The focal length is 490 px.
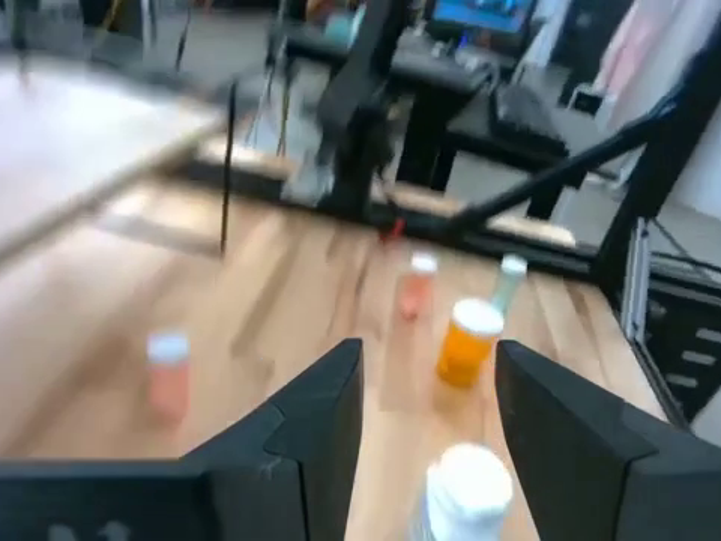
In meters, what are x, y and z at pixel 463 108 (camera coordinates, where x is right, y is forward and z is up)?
(0.226, 1.057, 0.354)

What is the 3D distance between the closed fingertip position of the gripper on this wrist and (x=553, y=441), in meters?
0.037

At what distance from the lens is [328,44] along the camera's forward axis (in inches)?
39.38

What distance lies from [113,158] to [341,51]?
0.770 meters

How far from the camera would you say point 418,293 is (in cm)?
48.6

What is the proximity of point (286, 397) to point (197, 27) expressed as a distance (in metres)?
5.274

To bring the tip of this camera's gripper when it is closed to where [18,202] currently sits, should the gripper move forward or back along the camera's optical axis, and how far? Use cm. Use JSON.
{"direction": "forward", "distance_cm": 15.6}

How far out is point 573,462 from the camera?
0.227 feet

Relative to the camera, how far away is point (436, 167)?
103.2 centimetres

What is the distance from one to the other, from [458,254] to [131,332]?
1.294 ft

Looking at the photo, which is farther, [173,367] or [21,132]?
[21,132]

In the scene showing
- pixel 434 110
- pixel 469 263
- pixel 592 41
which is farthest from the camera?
pixel 592 41

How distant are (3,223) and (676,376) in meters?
0.778

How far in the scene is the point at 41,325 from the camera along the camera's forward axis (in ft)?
1.293

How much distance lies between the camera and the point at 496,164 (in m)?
0.951

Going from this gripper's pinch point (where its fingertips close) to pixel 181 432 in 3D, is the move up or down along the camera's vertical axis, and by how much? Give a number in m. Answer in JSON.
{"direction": "down", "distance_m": 0.090}

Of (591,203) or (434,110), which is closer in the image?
(434,110)

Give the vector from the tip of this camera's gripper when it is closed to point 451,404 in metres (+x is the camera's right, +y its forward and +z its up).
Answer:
(0.060, 0.294, -0.092)

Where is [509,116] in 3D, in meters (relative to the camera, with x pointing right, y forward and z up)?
(0.303, 0.970, 0.312)

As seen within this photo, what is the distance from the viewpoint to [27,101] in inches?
15.24

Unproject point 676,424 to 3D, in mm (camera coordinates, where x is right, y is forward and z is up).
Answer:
(292, 429, -142)

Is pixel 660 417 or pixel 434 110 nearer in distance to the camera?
pixel 660 417

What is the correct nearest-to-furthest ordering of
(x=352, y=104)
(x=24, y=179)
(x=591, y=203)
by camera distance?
(x=24, y=179)
(x=352, y=104)
(x=591, y=203)

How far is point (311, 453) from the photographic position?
6.2 centimetres

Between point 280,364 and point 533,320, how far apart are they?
29.0 cm

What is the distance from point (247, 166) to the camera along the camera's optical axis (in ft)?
2.285

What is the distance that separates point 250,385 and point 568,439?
33.9cm
